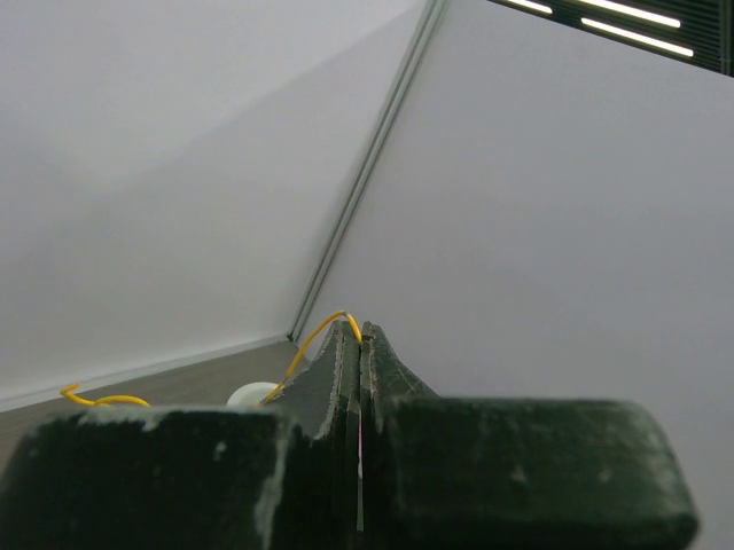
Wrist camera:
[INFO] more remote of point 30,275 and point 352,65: point 352,65
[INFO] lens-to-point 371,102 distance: 0.981 meters
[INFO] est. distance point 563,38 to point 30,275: 0.972 meters
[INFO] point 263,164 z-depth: 0.866 meters
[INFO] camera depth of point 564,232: 0.810 meters
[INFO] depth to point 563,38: 0.804 meters
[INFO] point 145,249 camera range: 0.788 meters
